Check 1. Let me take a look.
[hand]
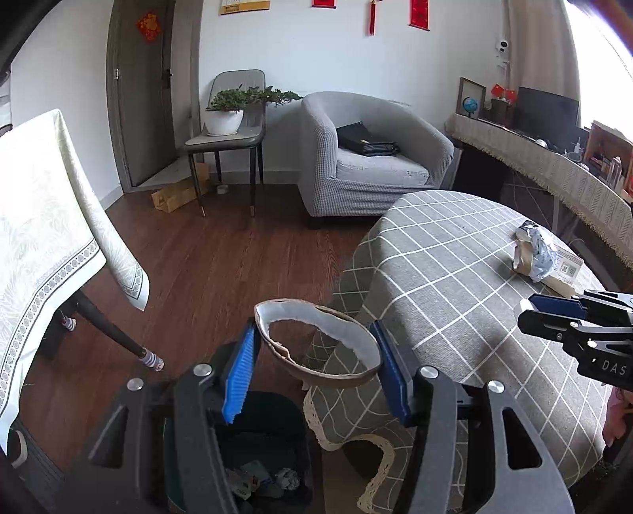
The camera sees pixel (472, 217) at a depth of 312 mm.
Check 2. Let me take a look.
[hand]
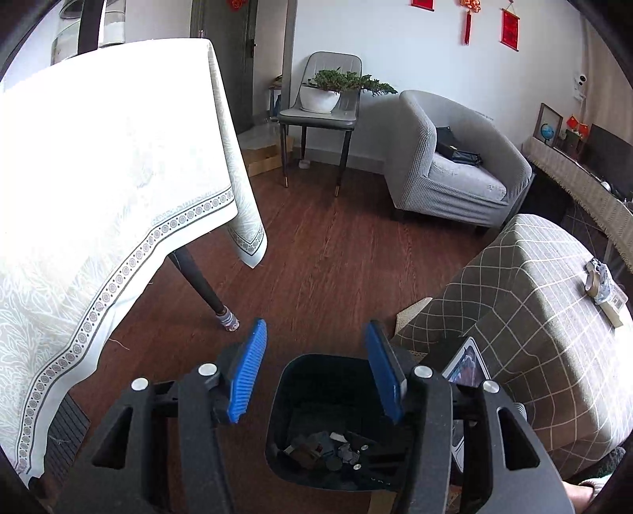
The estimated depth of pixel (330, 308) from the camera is 782 mm.
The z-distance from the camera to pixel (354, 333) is 721 mm.
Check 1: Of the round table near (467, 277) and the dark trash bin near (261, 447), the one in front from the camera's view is the round table.
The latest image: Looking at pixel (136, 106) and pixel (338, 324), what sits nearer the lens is pixel (136, 106).
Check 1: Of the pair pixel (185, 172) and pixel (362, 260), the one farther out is pixel (185, 172).
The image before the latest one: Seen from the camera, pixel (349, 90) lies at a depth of 1233 mm.
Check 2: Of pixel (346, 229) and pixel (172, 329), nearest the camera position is pixel (172, 329).
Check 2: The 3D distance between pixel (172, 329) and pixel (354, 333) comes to 581 mm.
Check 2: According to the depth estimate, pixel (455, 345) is 157 mm from the camera.
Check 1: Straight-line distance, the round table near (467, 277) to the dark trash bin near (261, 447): 573 mm.
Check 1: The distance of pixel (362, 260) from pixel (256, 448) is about 518 mm.
